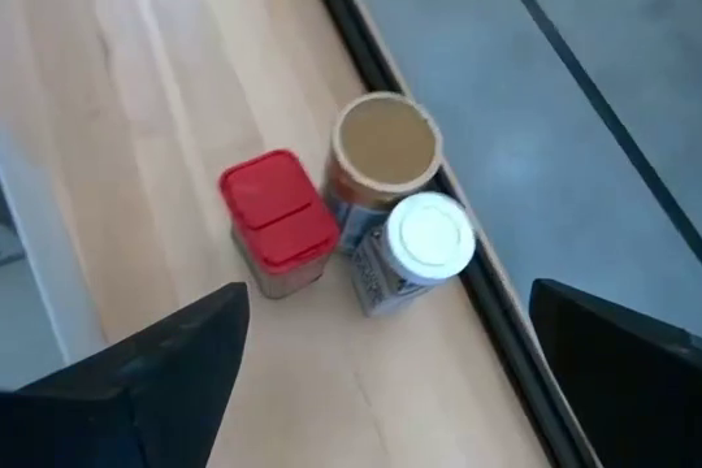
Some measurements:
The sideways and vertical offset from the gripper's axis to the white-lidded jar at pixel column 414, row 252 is 22 mm to the right and 23 mm down.
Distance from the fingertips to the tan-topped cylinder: 119 mm.
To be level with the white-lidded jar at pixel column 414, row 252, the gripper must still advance 89 mm.
